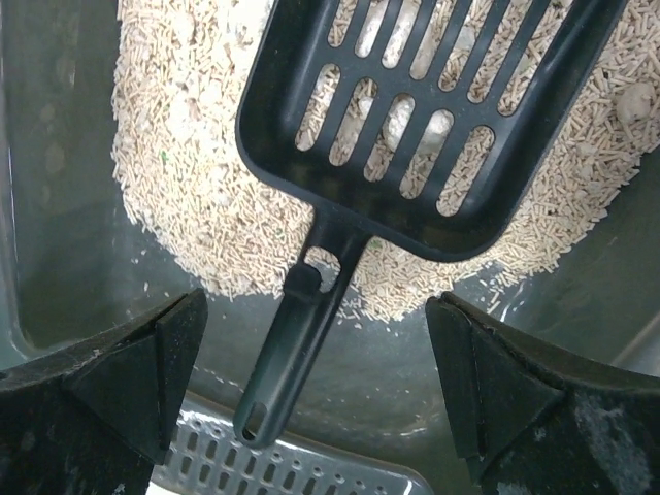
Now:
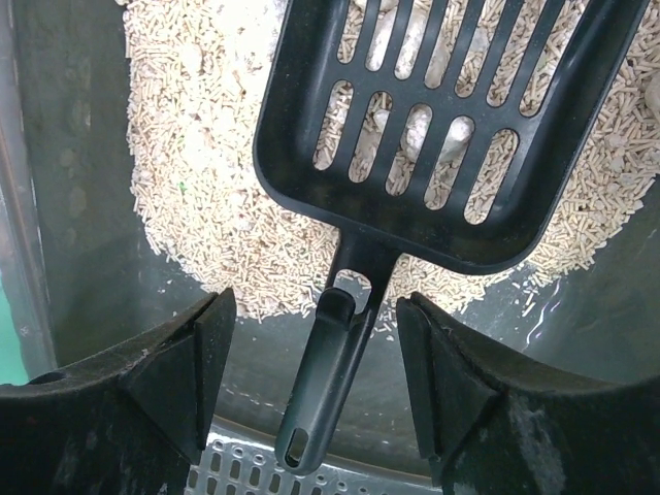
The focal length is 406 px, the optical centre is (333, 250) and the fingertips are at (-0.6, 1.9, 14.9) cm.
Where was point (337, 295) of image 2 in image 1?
[305, 270]
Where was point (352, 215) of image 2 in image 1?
[328, 195]
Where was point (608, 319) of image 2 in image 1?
[567, 322]
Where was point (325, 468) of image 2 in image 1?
[281, 446]
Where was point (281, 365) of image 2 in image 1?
[248, 344]
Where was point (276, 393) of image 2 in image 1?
[241, 371]
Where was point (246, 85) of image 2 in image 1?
[236, 59]
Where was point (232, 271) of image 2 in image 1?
[207, 246]
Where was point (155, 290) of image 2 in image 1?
[128, 259]
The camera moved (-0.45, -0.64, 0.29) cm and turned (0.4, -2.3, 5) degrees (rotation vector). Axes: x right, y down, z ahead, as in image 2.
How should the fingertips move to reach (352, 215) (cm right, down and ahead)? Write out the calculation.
In image 1: (328, 195)
Lens distortion: small
Without the rotation = (328, 195) rotated by (-0.4, 2.3, -5) degrees = (340, 198)
Disparity in y = 198 - 215 = -17 px
Pixels from centre = 198 - 250 = -52 px
Depth = (focal length × move down - pixels from centre × move ahead) / disparity = (406 × (-0.64) - (-52) × 0.29) / (-17) = (-259.84 - (-15.08)) / (-17) = -244.76 / (-17) = 14.4 cm
Right of the camera = (x - centre x) × depth / focal length = (352 - 333) × 14.4 / 406 = 0.7 cm
Down from the camera = (y - centre y) × depth / focal length = (215 - 250) × 14.4 / 406 = -1.2 cm
Offset = (right, down, depth) - fingertips = (0.7, -1.2, 14.4) - (-0.6, 1.9, 14.9) = (1.3, -3.1, -0.5) cm
Between the fingers? no
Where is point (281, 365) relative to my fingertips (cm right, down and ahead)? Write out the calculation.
In image 1: (248, 344)
Lens distortion: small
Without the rotation = (248, 344) rotated by (-0.4, 2.3, -5) degrees = (273, 353)
Disparity in y = 353 - 365 = -12 px
Pixels from centre = 353 - 250 = 103 px
Depth = (focal length × move down - pixels from centre × move ahead) / disparity = (406 × (-0.64) - 103 × 0.29) / (-12) = (-259.84 - 29.87) / (-12) = -289.71 / (-12) = 24.1 cm
Right of the camera = (x - centre x) × depth / focal length = (281 - 333) × 24.1 / 406 = -3.1 cm
Down from the camera = (y - centre y) × depth / focal length = (365 - 250) × 24.1 / 406 = 6.8 cm
Offset = (right, down, depth) - fingertips = (-3.1, 6.8, 24.1) - (-0.6, 1.9, 14.9) = (-2.5, 4.9, 9.2) cm
Between the fingers? no
